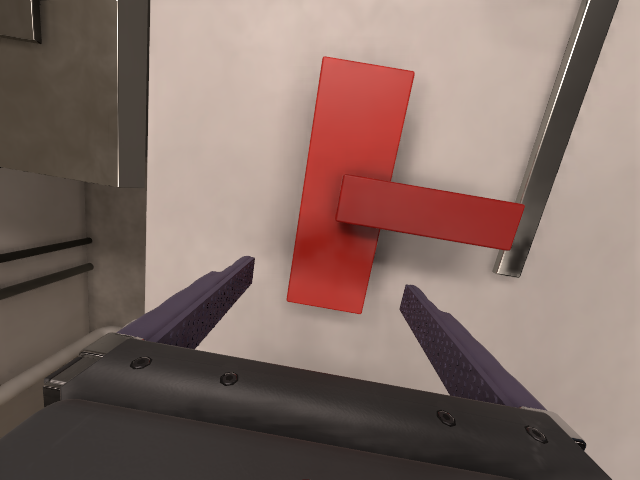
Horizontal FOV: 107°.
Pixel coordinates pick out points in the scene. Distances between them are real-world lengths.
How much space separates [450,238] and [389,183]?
0.206 feet

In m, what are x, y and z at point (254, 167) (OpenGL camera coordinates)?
(-0.065, 0.072, -0.237)

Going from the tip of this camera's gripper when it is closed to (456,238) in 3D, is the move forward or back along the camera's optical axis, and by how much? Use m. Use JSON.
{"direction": "back", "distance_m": 0.025}

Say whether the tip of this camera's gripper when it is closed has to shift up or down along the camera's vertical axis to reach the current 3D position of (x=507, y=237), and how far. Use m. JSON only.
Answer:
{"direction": "up", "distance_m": 0.039}

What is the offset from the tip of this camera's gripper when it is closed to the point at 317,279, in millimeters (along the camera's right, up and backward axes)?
(-9, 3, -6)

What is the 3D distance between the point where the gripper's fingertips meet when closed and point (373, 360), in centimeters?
13.5

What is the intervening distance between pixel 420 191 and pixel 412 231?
0.030m

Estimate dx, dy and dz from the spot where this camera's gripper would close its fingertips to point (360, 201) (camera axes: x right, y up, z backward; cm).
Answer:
(2.3, 6.6, 2.8)

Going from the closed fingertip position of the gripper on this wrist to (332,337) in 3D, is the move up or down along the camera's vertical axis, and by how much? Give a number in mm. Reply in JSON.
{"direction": "down", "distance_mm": 74}

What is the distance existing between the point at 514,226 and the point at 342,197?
0.129 meters

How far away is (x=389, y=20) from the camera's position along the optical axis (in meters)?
0.208

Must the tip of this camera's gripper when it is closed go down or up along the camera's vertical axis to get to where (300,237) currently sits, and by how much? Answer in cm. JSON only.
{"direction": "up", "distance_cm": 4.0}

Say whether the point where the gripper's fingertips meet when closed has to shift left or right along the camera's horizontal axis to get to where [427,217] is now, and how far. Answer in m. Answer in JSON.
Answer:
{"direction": "right", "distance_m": 0.073}

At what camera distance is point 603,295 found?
24.9 centimetres

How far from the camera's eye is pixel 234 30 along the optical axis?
0.214 metres

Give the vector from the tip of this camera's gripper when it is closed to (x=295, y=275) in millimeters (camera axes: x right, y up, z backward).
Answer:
(-28, 6, -6)

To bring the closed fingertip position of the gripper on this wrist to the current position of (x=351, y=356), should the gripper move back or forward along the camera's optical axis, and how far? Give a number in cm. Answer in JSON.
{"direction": "forward", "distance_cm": 7.0}

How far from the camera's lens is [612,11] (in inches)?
7.64

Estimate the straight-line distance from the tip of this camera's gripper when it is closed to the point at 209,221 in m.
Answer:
0.143

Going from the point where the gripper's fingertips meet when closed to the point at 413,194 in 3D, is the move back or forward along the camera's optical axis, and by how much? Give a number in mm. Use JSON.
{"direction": "back", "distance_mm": 30}
